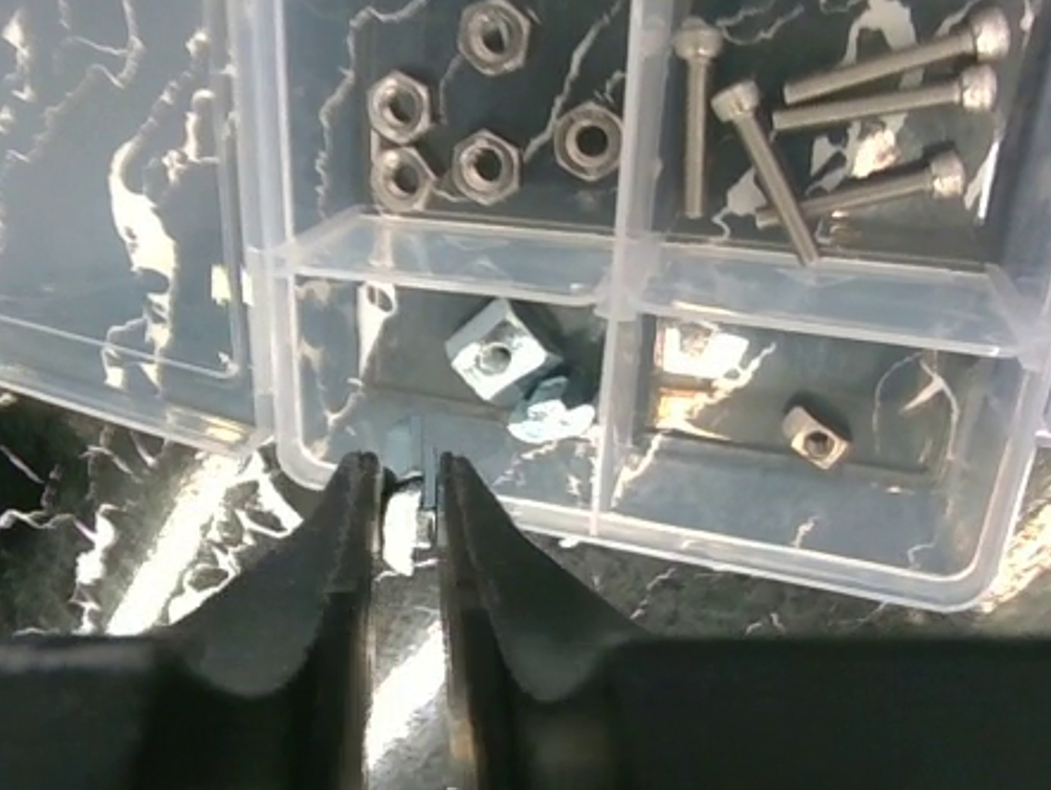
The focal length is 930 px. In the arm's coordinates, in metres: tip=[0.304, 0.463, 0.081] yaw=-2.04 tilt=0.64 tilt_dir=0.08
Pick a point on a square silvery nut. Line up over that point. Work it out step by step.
Square silvery nut: at (495, 350)
Going straight down, the gripper lands at: (507, 356)
Error right in the picture ≈ -0.003 m
Error up in the picture ≈ 0.001 m
Picture right, in the arm's axes = (cos(yaw), sin(yaw)) = (cos(-2.04), sin(-2.04)) = (-0.452, -0.892)
Picture up, in the arm's axes = (-sin(yaw), cos(yaw)) = (0.892, -0.452)
Move = error right · picture right + error up · picture up = -0.003 · (-0.452, -0.892) + 0.001 · (0.892, -0.452) = (0.002, 0.002) m
Target = tip + move = (0.304, 0.463) + (0.002, 0.002) = (0.306, 0.465) m
Length of the move = √(0.002² + 0.002²) = 0.003 m
Lined up to begin with (within 0.02 m)? 0.003 < 0.02, so yes
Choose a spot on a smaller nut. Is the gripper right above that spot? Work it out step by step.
Smaller nut: at (590, 127)
Going straight down, the gripper lands at: (507, 356)
Error right in the picture ≈ 0.015 m
Error up in the picture ≈ 0.049 m
Picture right, in the arm's axes = (cos(yaw), sin(yaw)) = (cos(-2.04), sin(-2.04)) = (-0.452, -0.892)
Picture up, in the arm's axes = (-sin(yaw), cos(yaw)) = (0.892, -0.452)
Move = error right · picture right + error up · picture up = 0.015 · (-0.452, -0.892) + 0.049 · (0.892, -0.452) = (0.037, -0.036) m
Target = tip + move = (0.304, 0.463) + (0.037, -0.036) = (0.341, 0.427) m
Length of the move = √(0.037² + (-0.036)²) = 0.052 m
Lined up (within 0.02 m)? 0.052 ≥ 0.02, so no
